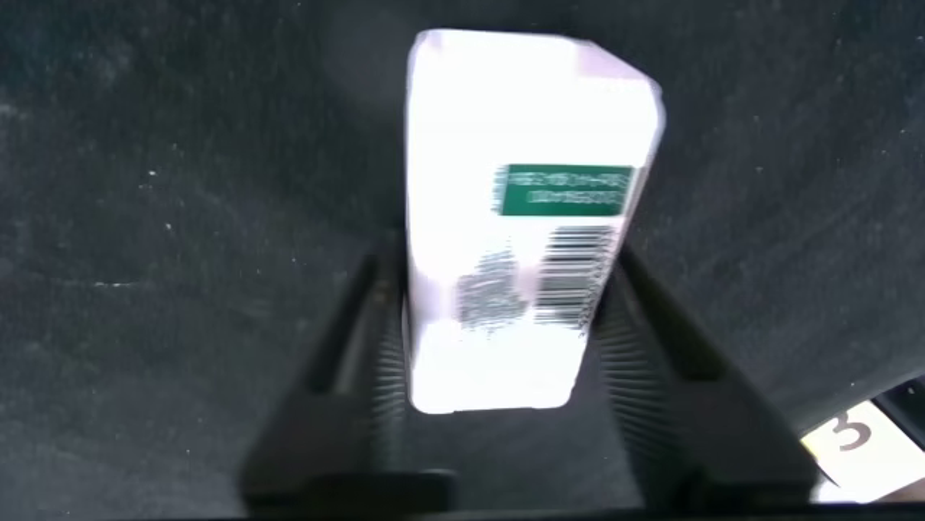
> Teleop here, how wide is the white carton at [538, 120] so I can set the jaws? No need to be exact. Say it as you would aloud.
Forty millimetres.
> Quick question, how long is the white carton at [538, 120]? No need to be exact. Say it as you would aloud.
Eighty-three millimetres.
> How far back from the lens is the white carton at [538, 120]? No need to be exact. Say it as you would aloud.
Seventy-four millimetres.
